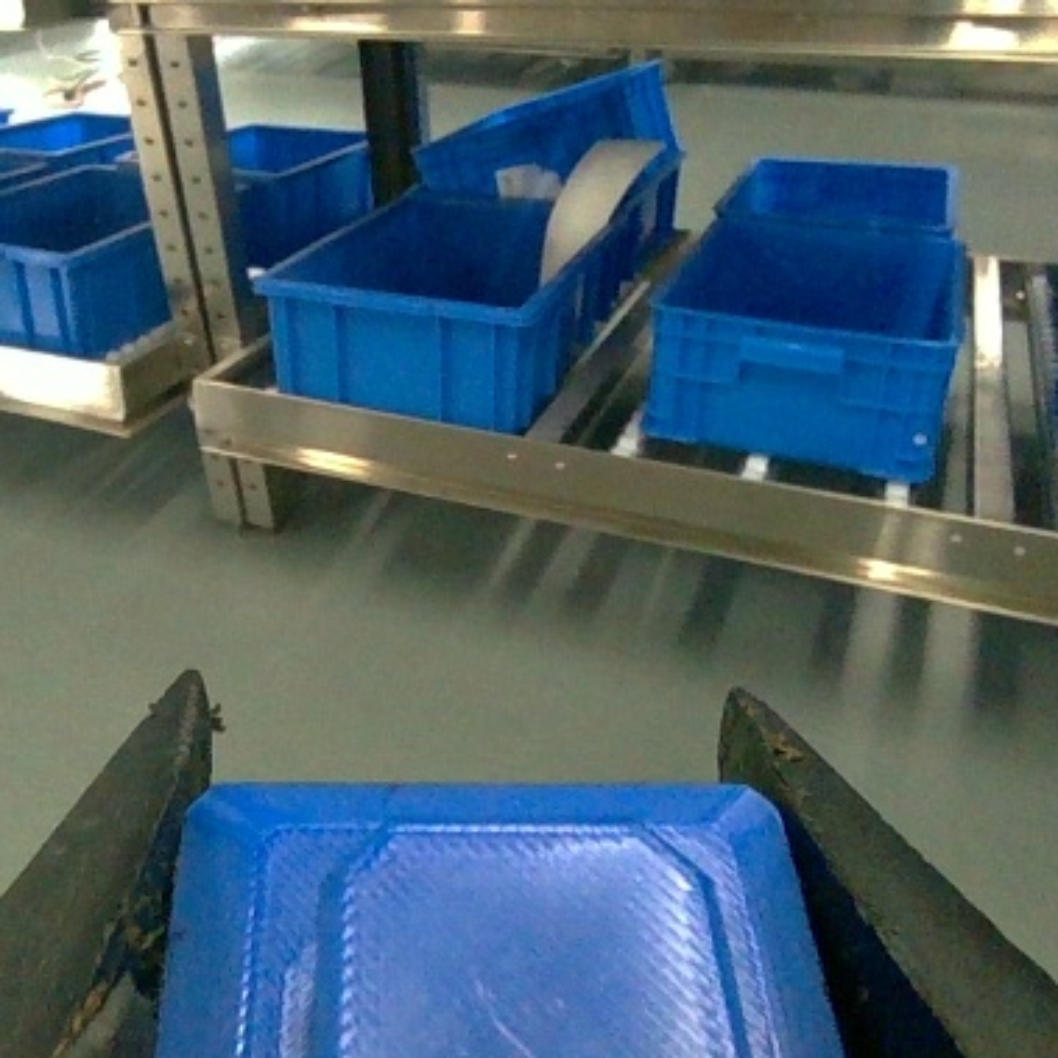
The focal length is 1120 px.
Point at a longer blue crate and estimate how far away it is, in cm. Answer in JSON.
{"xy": [389, 944], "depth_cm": 6.8}
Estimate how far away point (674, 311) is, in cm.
124.2
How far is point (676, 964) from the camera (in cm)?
7.9
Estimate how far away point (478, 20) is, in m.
1.040
